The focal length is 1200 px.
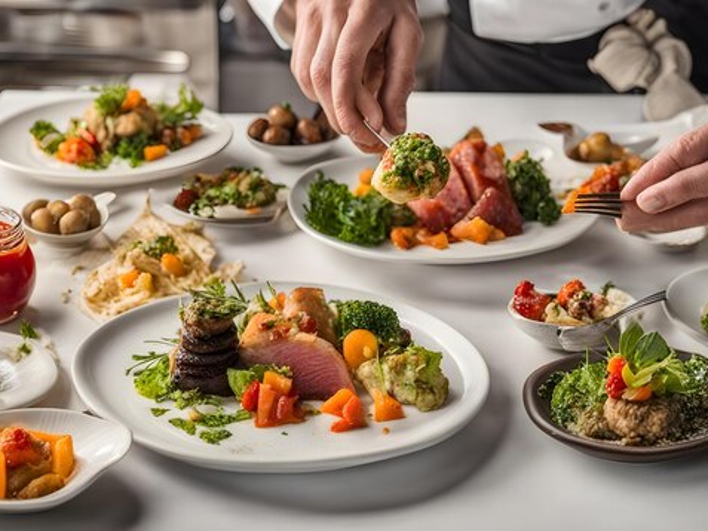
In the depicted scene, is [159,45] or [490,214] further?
[159,45]

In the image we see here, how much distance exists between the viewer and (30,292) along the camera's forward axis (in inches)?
89.3

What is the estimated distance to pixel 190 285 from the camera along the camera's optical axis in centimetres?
239

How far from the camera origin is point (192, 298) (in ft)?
7.26

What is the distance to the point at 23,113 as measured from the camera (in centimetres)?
313

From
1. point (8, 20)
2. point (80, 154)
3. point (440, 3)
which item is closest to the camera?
point (80, 154)

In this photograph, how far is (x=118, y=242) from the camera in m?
2.59

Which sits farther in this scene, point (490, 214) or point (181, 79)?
point (181, 79)

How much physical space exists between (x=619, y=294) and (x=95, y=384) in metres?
0.99

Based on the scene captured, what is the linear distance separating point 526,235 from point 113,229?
91 cm

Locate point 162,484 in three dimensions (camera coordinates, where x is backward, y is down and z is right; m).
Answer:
(-1.82, 0.33, -0.29)

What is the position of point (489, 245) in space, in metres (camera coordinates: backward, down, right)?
(-2.52, -0.04, 0.28)

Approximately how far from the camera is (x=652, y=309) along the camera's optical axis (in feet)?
7.58

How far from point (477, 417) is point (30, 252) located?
35.4 inches

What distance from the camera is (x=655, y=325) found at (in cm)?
228

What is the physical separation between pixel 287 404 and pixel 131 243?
0.72 meters

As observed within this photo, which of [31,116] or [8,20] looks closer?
[31,116]

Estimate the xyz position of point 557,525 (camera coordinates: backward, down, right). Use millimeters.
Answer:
(-1743, 379, 296)

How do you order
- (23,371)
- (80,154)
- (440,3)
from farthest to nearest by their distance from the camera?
(440,3), (80,154), (23,371)

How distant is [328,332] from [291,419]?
0.79 feet

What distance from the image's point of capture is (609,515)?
69.5 inches

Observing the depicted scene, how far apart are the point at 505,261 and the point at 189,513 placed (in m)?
1.06

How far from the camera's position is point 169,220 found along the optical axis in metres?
2.66
